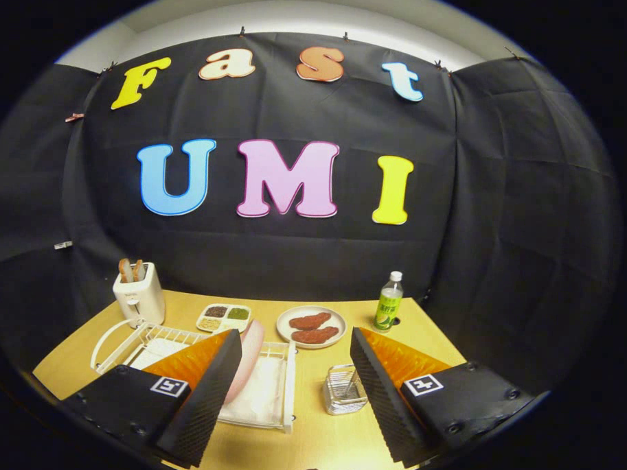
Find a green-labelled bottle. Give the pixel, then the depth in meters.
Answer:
[389,302], 0.539 meters

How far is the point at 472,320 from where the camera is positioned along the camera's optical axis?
705 millimetres

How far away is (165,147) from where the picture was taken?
62.3 centimetres

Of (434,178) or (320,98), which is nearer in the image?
(320,98)

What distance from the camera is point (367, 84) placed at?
67.4 centimetres

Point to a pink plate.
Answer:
(246, 359)

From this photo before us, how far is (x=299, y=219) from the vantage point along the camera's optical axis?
0.76m

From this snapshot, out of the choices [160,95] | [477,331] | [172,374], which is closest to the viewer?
[172,374]

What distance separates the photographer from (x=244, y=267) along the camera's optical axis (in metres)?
0.78

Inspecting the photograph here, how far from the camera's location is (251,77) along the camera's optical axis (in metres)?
0.60

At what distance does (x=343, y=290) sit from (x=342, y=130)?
0.69 metres

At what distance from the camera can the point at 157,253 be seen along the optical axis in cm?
71.5

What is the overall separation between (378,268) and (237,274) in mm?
540

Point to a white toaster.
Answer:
(139, 295)

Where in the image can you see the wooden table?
(308, 444)

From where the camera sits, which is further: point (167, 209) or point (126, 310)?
point (167, 209)

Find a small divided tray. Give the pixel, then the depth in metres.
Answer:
[224,318], 0.588 metres

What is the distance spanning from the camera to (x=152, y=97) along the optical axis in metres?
0.55

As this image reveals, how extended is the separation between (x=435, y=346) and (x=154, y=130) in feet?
4.05

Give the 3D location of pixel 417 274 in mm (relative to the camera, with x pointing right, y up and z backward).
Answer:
(462, -197, -902)

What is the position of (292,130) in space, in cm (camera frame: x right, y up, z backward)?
(-6.7, 41.1, -68.5)

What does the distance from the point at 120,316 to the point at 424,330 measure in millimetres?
990

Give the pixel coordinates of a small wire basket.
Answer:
[344, 391]
